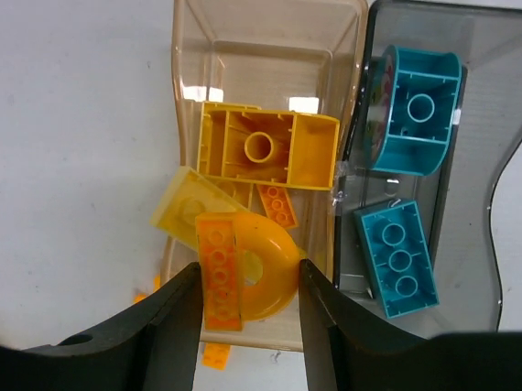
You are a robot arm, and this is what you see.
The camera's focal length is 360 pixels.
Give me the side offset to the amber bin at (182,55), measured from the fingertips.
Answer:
Left by 4.3 cm.
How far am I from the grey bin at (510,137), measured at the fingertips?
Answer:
Roughly 18.2 cm.
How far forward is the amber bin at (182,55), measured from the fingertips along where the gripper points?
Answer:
Roughly 13.1 cm.
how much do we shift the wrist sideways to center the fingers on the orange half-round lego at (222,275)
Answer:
Left by 1.1 cm.
